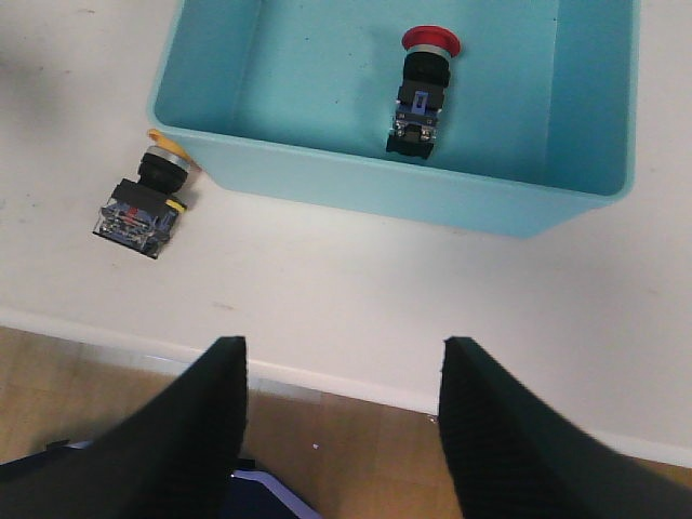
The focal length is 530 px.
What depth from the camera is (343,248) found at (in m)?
0.357

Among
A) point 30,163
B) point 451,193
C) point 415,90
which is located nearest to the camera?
point 451,193

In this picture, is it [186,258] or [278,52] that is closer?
[186,258]

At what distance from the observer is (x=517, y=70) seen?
389 mm

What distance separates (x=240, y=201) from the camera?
0.363 metres

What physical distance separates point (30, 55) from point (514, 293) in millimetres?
380

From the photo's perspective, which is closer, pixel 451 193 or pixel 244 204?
pixel 451 193

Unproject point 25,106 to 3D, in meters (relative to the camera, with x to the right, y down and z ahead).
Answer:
(-0.224, -0.099, 0.379)

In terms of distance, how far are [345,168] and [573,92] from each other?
0.170 m

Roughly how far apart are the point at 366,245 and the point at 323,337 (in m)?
0.067

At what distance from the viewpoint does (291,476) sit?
1.006m

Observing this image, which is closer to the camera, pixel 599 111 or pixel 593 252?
pixel 599 111

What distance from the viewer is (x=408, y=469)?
1006mm

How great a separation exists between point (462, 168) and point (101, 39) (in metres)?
0.278

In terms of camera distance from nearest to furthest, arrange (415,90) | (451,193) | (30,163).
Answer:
(451,193) → (415,90) → (30,163)

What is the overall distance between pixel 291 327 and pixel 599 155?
0.678 feet

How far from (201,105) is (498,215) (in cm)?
18.9

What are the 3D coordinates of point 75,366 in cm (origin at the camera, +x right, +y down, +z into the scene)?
(-50.9, 22.7, 102.2)

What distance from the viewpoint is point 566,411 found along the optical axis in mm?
332

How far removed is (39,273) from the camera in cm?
35.2

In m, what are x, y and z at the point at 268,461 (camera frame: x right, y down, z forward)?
(-0.140, 0.405, 1.012)

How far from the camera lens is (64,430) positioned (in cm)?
99.6

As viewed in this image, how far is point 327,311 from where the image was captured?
347 mm
